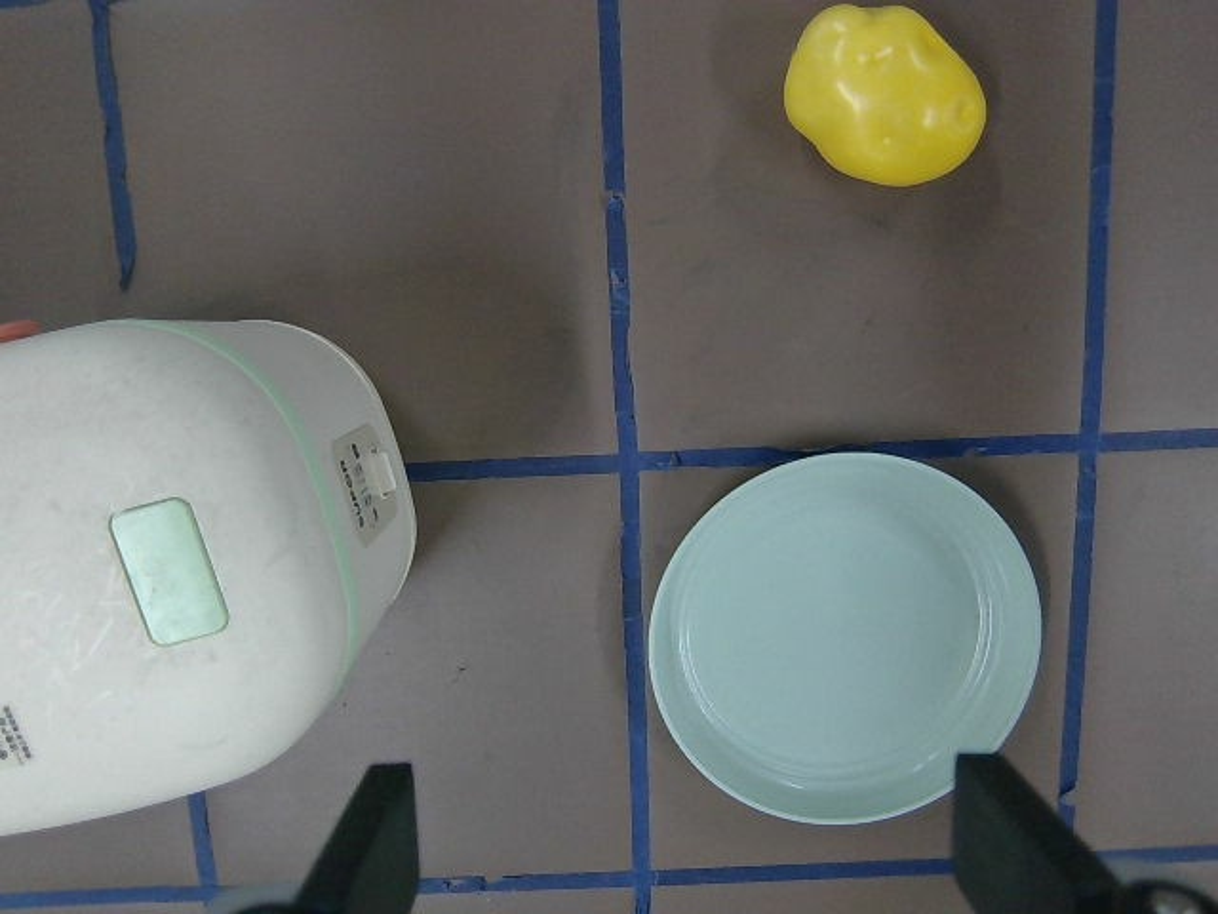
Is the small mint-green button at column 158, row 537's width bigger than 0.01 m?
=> Yes
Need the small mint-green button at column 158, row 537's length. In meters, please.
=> 0.044
